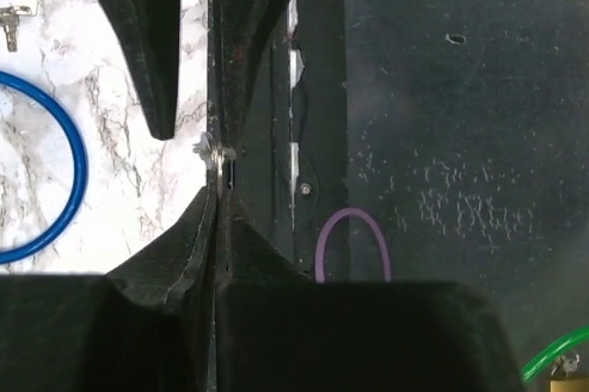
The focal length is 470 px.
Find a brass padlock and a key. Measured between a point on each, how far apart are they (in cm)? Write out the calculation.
Brass padlock: at (569, 390), depth: about 53.6 cm
Key: at (6, 13), depth: about 43.5 cm
Difference across the image: about 72.6 cm
Depth difference = 53.6 - 43.5 = 10.1 cm
Total distance = sqrt(difference across the image^2 + depth difference^2) = sqrt(72.6^2 + 10.1^2) = 73.3 cm
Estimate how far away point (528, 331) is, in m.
0.55
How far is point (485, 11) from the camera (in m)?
0.54
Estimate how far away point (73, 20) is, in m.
0.45
